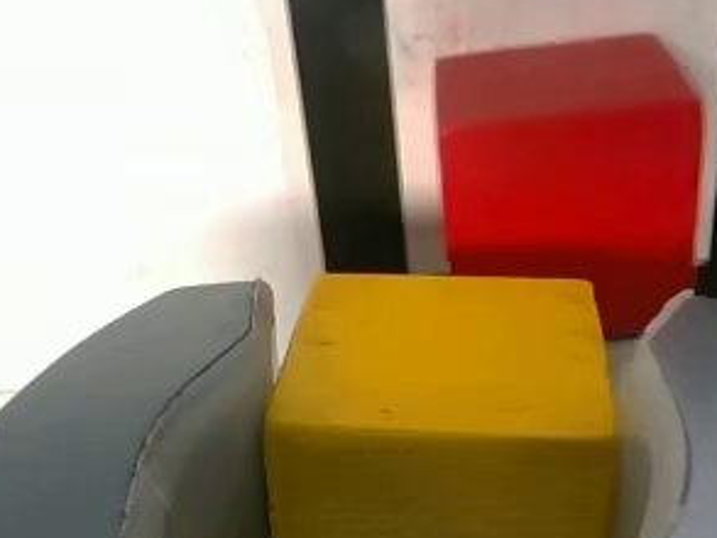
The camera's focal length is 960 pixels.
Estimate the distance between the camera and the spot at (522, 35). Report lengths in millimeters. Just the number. 186
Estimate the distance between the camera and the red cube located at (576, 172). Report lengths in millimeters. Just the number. 153
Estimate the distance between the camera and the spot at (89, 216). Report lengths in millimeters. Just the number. 206
